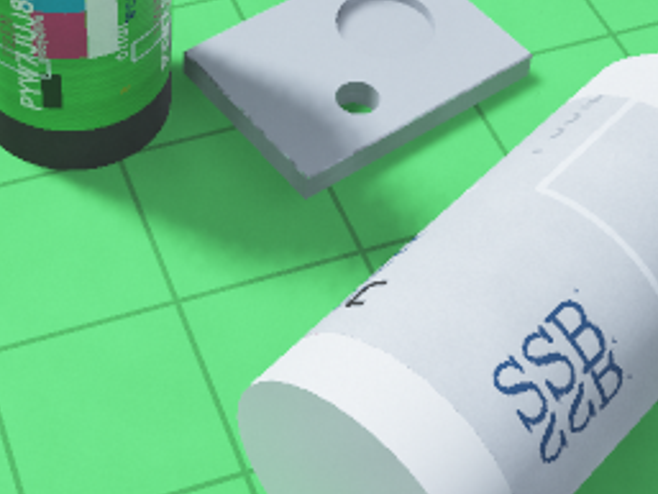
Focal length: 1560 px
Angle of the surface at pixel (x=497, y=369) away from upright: 70 degrees
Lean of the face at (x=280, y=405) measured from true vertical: 0 degrees
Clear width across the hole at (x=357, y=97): 11 mm
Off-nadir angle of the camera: 38 degrees
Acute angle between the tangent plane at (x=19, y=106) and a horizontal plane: 90 degrees
